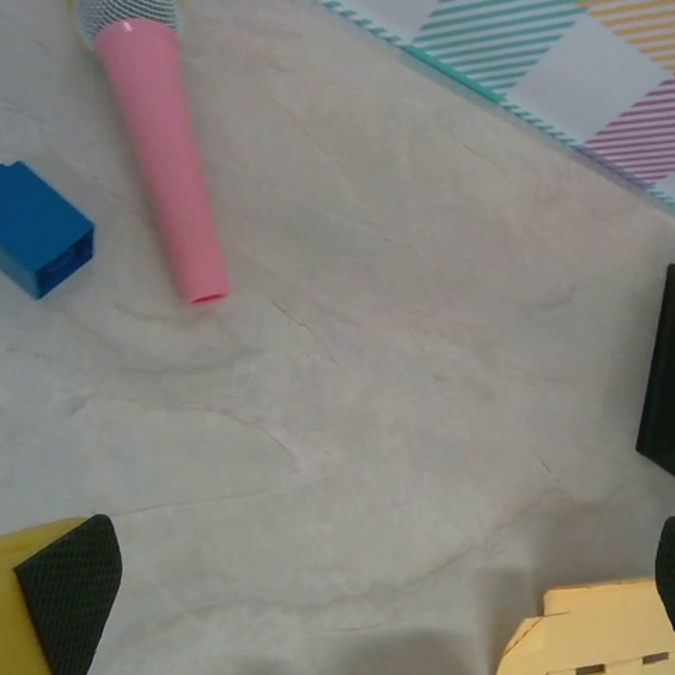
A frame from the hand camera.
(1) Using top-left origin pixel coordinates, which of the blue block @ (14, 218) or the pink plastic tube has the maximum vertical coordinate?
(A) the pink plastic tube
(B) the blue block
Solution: B
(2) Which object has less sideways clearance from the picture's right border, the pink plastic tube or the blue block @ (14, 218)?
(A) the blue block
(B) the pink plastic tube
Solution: B
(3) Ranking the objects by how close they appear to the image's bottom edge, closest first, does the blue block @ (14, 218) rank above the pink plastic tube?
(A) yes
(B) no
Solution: A
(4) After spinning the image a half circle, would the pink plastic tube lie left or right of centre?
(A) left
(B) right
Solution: B
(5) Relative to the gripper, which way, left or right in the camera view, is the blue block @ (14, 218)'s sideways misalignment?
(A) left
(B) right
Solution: A
